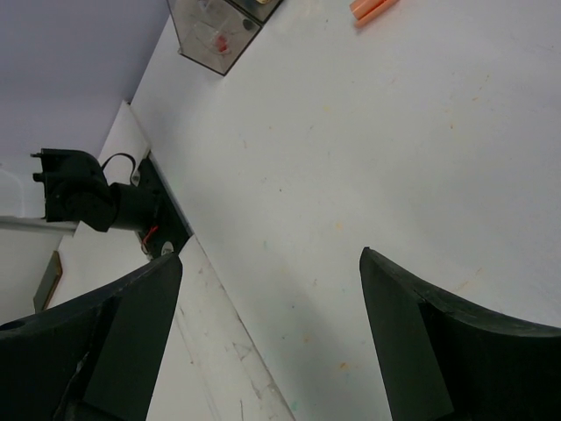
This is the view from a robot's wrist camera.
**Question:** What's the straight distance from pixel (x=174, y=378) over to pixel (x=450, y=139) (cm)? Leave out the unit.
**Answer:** 39.1

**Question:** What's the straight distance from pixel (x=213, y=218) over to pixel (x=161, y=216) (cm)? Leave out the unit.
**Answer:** 10.9

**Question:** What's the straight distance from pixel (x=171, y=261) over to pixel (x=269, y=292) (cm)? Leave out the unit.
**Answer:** 20.3

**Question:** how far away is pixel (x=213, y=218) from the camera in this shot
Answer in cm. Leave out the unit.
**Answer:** 41.0

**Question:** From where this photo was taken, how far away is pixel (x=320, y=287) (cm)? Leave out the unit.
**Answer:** 28.9

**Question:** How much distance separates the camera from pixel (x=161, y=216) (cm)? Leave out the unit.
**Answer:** 47.8

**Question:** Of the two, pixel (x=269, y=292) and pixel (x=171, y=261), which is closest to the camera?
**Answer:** pixel (x=171, y=261)

